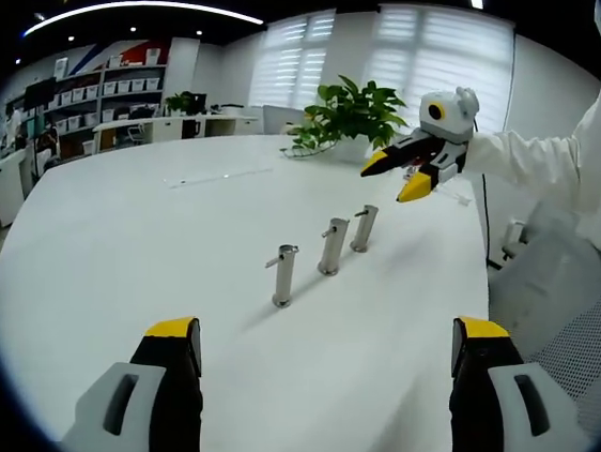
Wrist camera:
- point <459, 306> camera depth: 224mm
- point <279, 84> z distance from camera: 3154mm
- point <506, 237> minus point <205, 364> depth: 1192mm
